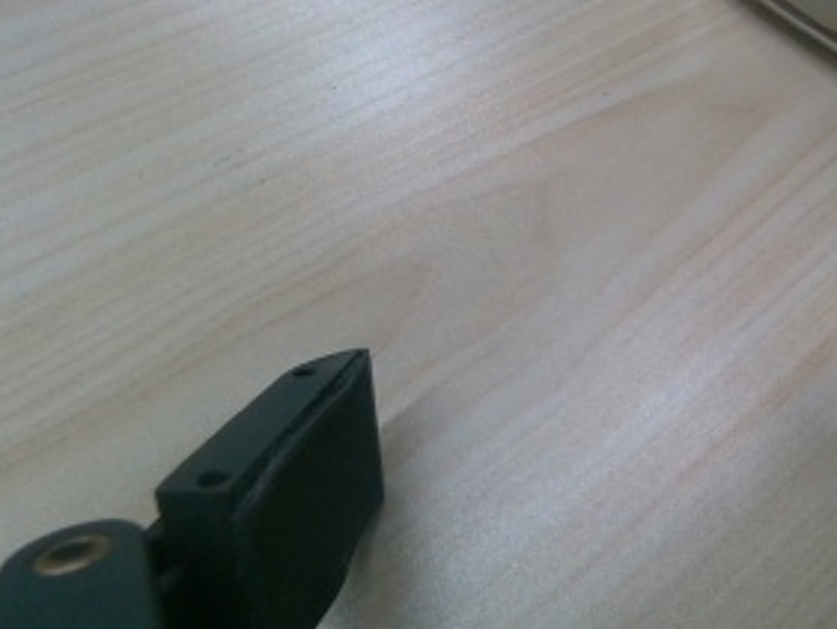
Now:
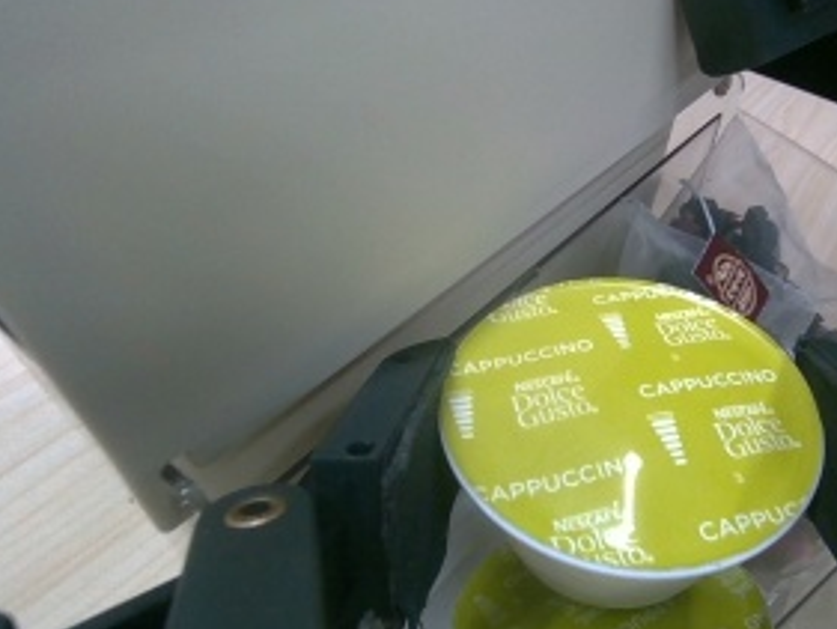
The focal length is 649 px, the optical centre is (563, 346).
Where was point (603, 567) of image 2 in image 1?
out of view
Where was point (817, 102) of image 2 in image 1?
out of view
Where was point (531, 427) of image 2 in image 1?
out of view
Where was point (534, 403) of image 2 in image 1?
out of view
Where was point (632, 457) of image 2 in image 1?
out of view
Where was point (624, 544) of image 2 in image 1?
out of view
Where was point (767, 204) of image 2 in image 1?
out of view
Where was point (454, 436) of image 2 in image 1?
moved
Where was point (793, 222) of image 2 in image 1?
out of view
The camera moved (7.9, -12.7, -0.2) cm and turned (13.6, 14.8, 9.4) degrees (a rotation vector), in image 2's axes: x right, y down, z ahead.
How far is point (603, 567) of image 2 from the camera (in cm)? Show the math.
Match in image 1: out of view, so can't triangulate
Estimated depth ≈ 7.2 cm
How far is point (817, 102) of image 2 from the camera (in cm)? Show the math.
Match in image 1: out of view, so can't triangulate
Estimated depth ≈ 47.5 cm
